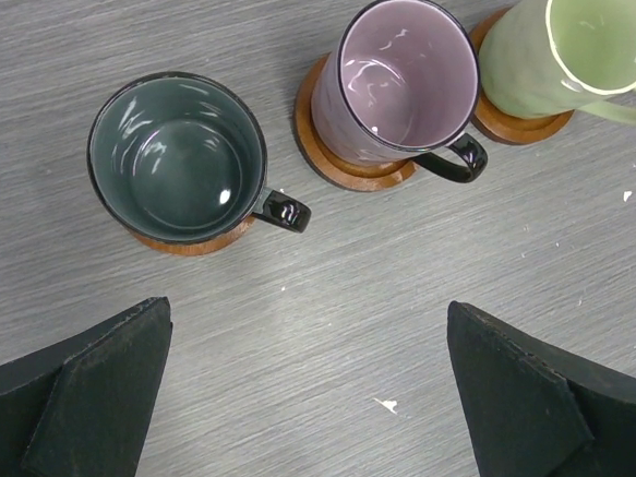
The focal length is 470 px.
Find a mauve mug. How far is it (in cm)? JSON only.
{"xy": [397, 87], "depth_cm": 34.8}
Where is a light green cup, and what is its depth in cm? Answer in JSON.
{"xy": [574, 44], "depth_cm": 34.5}
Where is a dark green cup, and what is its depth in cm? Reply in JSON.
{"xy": [175, 144], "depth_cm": 31.7}
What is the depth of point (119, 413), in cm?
11.1
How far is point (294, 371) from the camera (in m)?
0.36
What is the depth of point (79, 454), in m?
0.09
